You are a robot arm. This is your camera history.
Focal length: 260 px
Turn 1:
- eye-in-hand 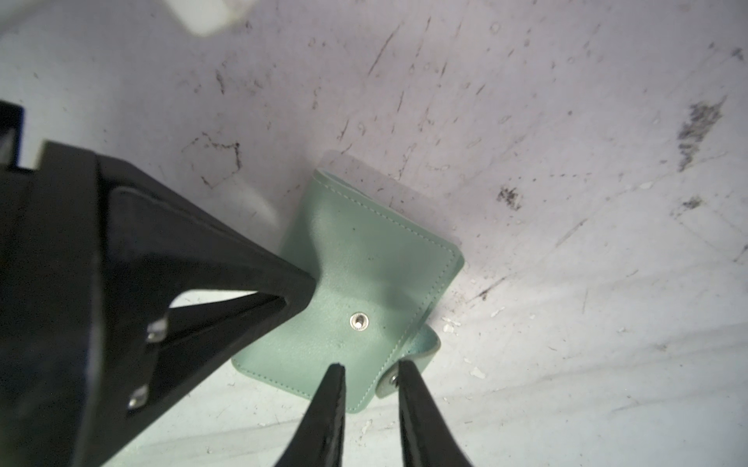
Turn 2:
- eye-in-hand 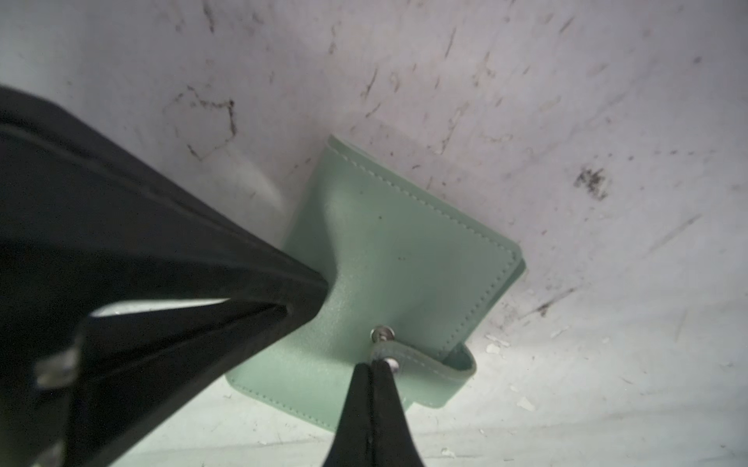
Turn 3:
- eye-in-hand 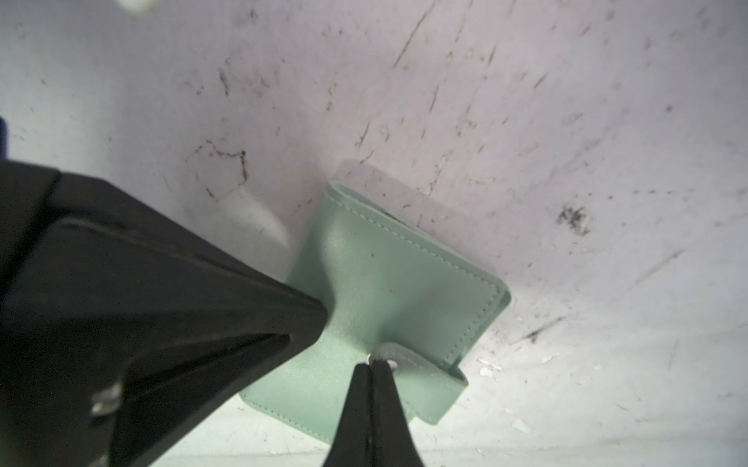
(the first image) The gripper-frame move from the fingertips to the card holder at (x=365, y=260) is zero centimetres to the left, two centimetres up and four centimetres forward.
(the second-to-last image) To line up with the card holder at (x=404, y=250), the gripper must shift right.
